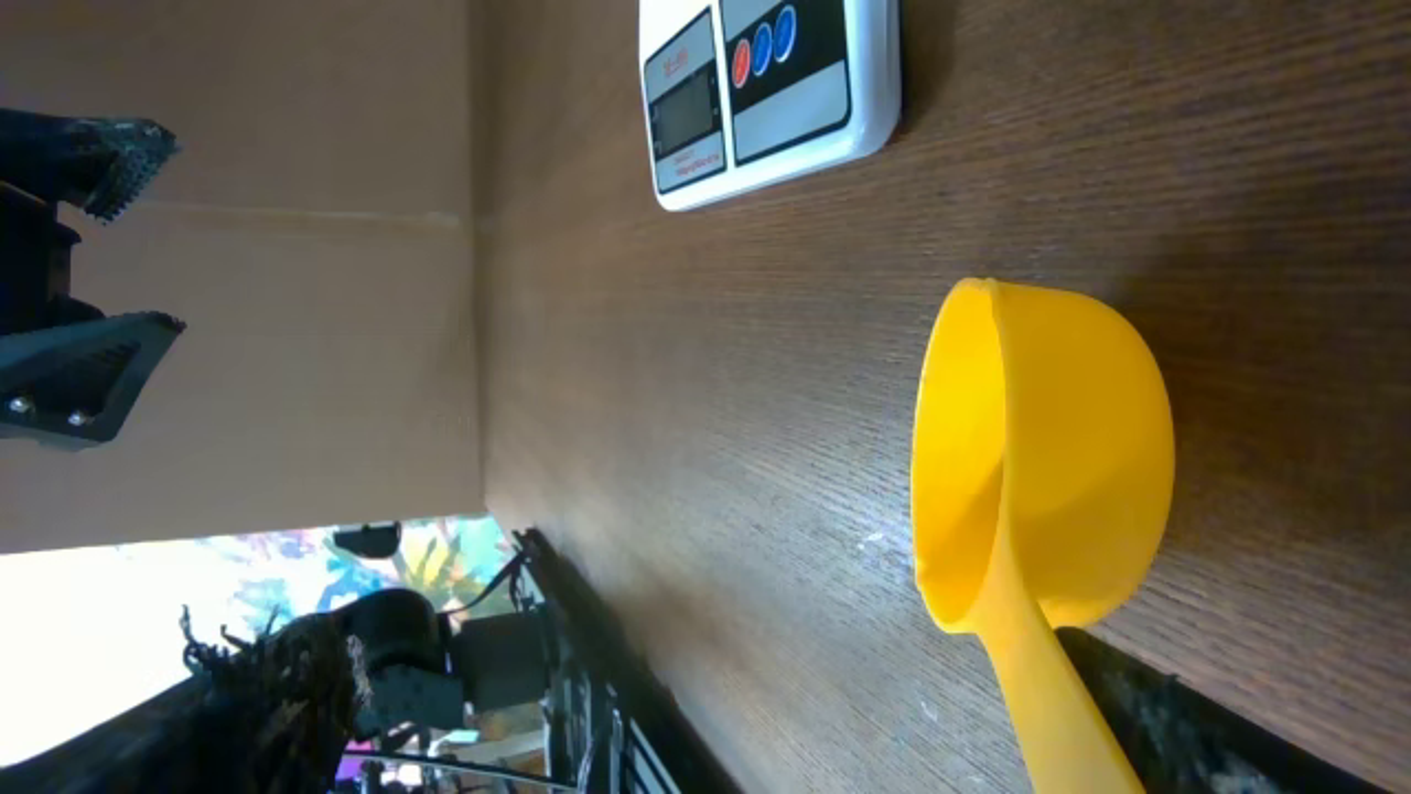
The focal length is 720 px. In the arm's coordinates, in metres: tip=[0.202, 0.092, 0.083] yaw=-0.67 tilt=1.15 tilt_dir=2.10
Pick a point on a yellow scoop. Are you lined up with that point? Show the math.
Yellow scoop: pixel (1046, 444)
Going straight down, the gripper lands at: (1153, 560)
Offset right in the image: about 0.008 m (measured parallel to the ground, though from here the point appears left of the landing spot)
Offset up in the image: about 0.027 m
Image right, in the arm's axes = (cos(yaw), sin(yaw)) = (cos(-0.67), sin(-0.67)) = (0.784, -0.621)
Image up, in the arm's axes = (-sin(yaw), cos(yaw)) = (0.621, 0.784)
Move = offset right * image right + offset up * image up = 0.008 * (0.784, -0.621) + 0.027 * (0.621, 0.784) = (0.023, 0.016) m
Target = tip + move = (0.202, 0.092) + (0.023, 0.016) = (0.225, 0.108) m
Length of the move = sqrt(0.023^2 + 0.016^2) = 0.028 m
Lined up (within 0.02 m)? 0.028 >= 0.02, so no
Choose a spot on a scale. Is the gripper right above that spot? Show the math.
Scale: pixel (772, 76)
Going straight down, the gripper lands at: (1153, 560)
Offset right in the image: about -0.115 m
Offset up in the image: about 0.122 m
Image right, in the arm's axes = (cos(yaw), sin(yaw)) = (cos(-0.67), sin(-0.67)) = (0.784, -0.621)
Image up, in the arm's axes = (-sin(yaw), cos(yaw)) = (0.621, 0.784)
Move = offset right * image right + offset up * image up = -0.115 * (0.784, -0.621) + 0.122 * (0.621, 0.784) = (-0.014, 0.167) m
Target = tip + move = (0.202, 0.092) + (-0.014, 0.167) = (0.188, 0.259) m
Length of the move = sqrt((-0.014)^2 + 0.167^2) = 0.168 m
Lined up (within 0.02 m)? 0.168 >= 0.02, so no
